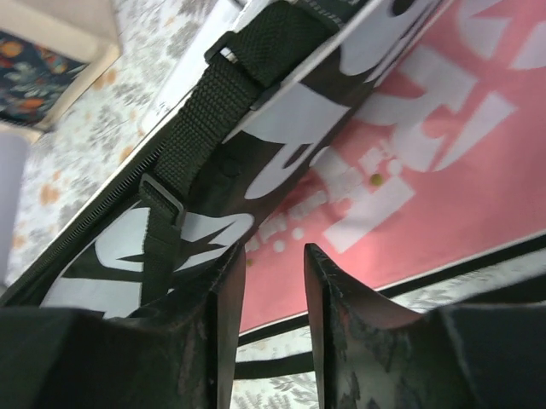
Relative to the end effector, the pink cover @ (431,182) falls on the right.
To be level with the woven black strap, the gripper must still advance 3.5 cm.
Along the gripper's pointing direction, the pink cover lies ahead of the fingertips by 10.1 cm.
